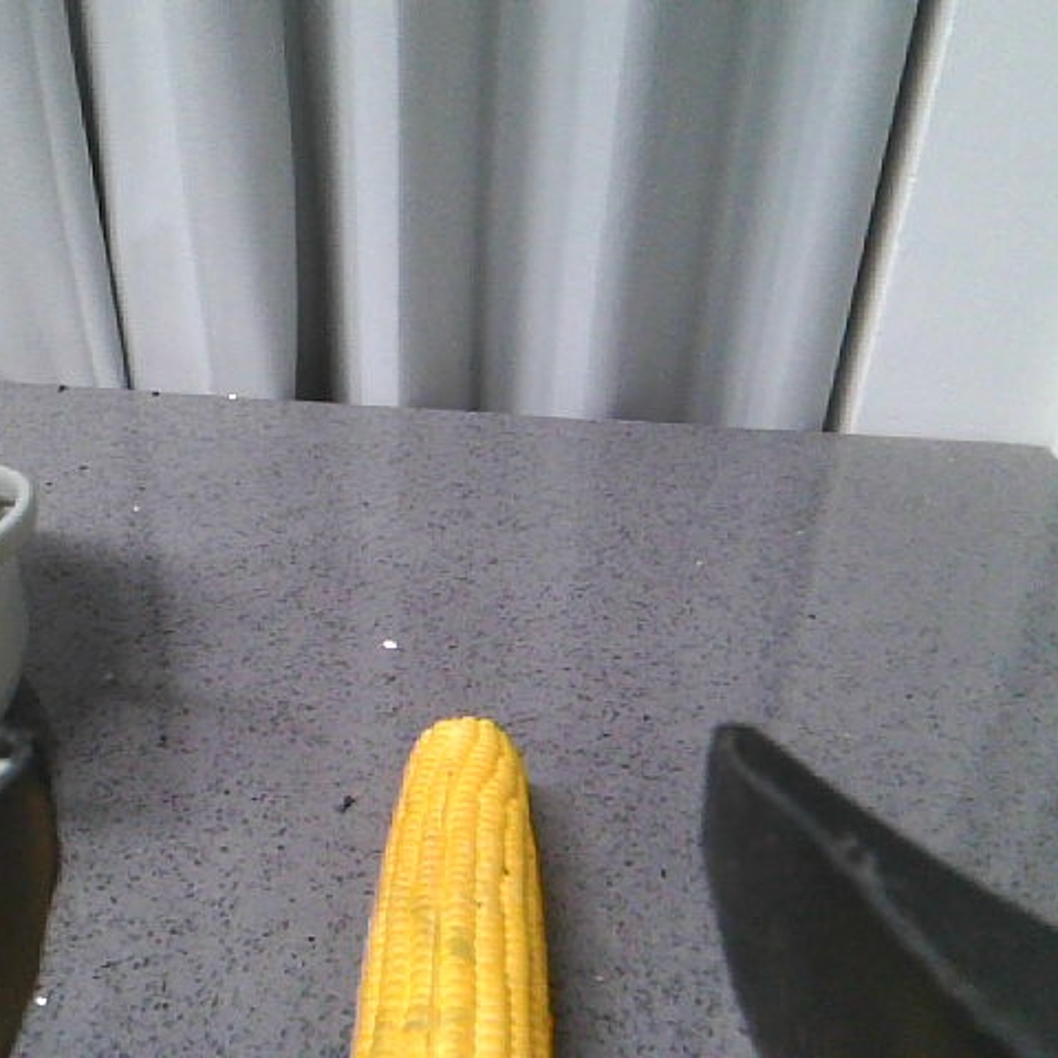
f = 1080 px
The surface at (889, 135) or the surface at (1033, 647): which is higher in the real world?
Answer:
surface at (889, 135)
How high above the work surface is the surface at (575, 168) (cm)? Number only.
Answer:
14.9
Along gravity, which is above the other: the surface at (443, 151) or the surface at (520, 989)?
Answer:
surface at (443, 151)
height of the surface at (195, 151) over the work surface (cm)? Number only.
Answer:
15.6
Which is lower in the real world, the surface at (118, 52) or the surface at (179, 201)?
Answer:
surface at (179, 201)
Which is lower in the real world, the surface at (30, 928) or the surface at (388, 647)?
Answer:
surface at (388, 647)
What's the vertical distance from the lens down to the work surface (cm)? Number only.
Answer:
28.9
